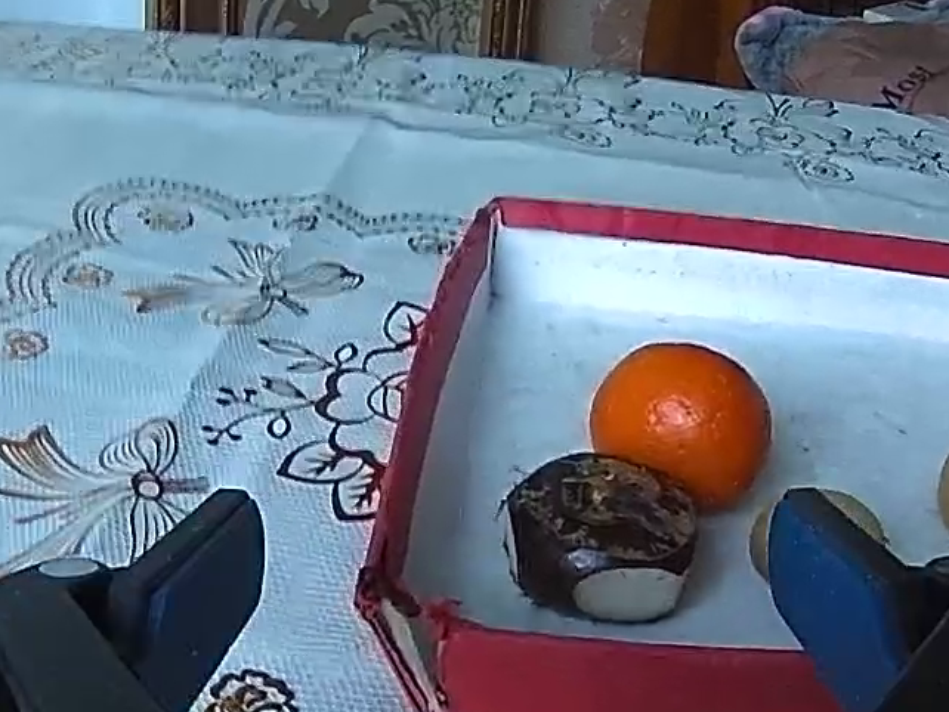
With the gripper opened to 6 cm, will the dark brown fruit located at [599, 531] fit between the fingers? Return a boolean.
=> true
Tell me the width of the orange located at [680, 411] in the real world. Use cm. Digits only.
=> 4.1
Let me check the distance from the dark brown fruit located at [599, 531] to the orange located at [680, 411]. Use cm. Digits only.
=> 3.8
